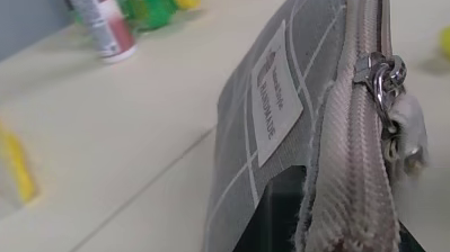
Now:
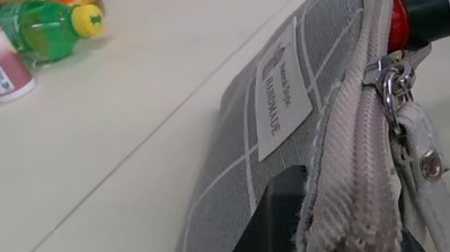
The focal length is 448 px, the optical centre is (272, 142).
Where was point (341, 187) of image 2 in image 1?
moved
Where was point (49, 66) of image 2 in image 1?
[148, 34]
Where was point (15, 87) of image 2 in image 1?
[120, 50]
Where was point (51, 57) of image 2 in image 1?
[150, 26]
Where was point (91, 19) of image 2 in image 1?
out of view
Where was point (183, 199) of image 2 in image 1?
hidden
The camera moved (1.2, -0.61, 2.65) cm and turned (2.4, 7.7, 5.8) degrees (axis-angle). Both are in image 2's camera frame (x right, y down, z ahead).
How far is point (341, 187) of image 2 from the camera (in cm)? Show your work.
Match in image 1: it moved, so can't triangulate
Depth ≈ 6.6 cm
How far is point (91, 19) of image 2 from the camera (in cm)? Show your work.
Match in image 1: out of view, so can't triangulate
Depth ≈ 41.1 cm
